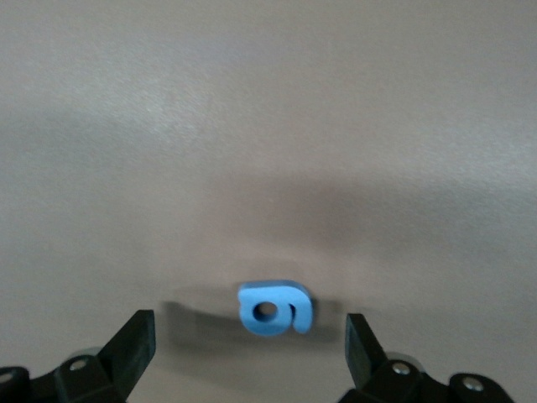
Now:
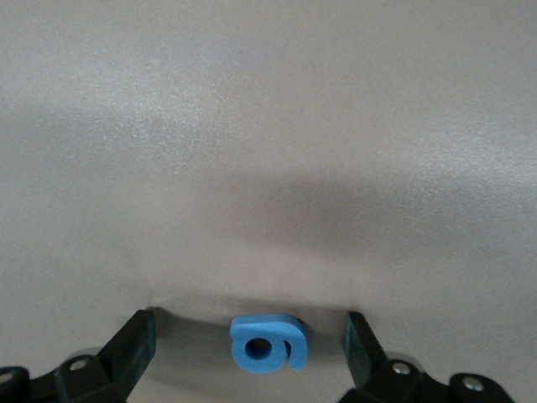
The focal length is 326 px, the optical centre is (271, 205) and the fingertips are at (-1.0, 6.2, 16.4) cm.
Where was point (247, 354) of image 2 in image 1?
[254, 317]
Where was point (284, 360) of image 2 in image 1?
[290, 323]
